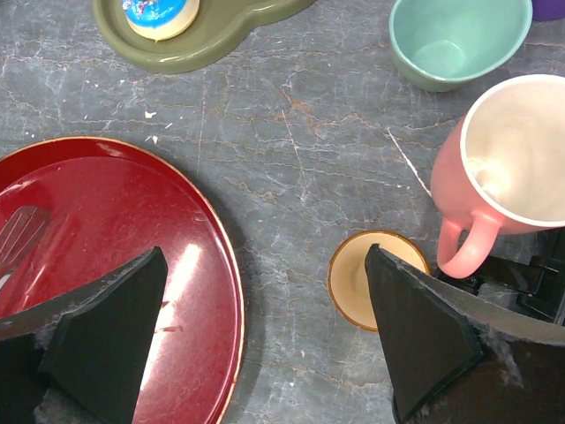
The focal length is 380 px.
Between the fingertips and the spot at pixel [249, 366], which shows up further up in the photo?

the fingertips

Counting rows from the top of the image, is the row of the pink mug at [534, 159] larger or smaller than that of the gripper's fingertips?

smaller

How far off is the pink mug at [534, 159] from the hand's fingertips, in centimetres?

about 21.0 centimetres

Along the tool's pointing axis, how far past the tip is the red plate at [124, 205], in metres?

about 0.133 metres

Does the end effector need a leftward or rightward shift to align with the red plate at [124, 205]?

left

